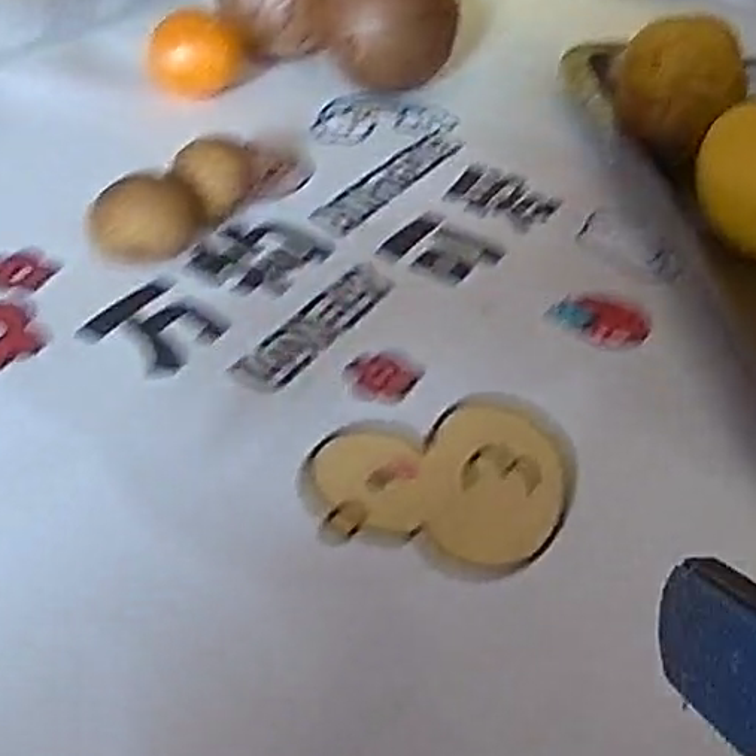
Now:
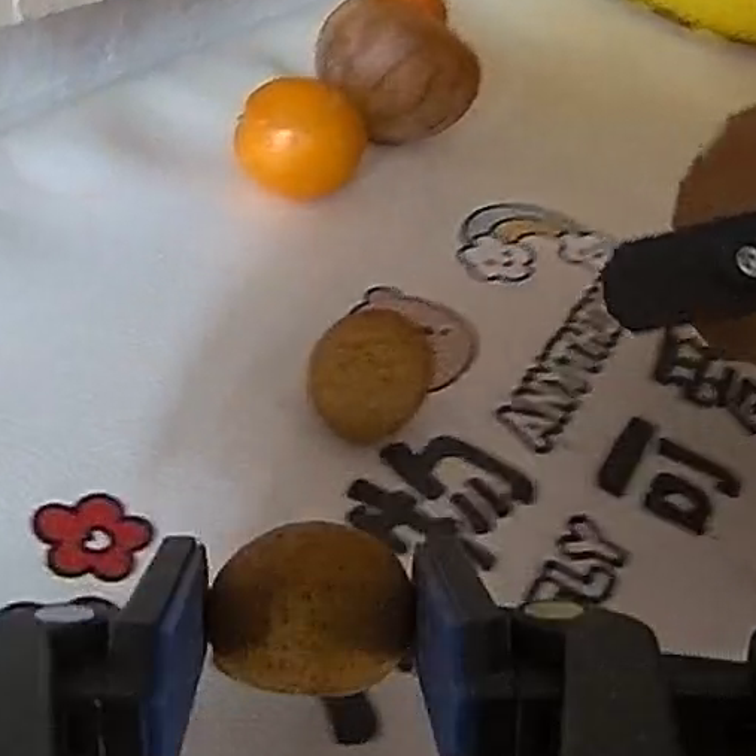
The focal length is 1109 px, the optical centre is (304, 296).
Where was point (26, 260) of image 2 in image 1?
out of view
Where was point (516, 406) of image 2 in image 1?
[330, 208]
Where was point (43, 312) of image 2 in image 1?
[4, 163]
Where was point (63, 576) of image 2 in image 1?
out of view
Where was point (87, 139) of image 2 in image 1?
[48, 67]
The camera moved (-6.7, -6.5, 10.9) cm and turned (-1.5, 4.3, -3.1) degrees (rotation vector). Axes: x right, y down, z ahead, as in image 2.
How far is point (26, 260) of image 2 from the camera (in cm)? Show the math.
In image 1: out of view, so can't triangulate
Estimated depth ≈ 25.9 cm
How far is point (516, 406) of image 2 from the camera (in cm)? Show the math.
In image 1: (330, 208)
Lens distortion: small
Without the rotation = (330, 208) rotated by (1.5, -4.3, 3.1) degrees = (252, 178)
Parallax in x = 252 - 516 = -264 px
Pixels from centre = 252 - 304 = -52 px
Depth = (focal length * move right - pixels from centre * move ahead) / parallax = (1109 * (-6.7) - (-52) * 10.9) / (-264) = (-7430.3 - (-566.8)) / (-264) = -6863.5 / (-264) = 26.0 cm
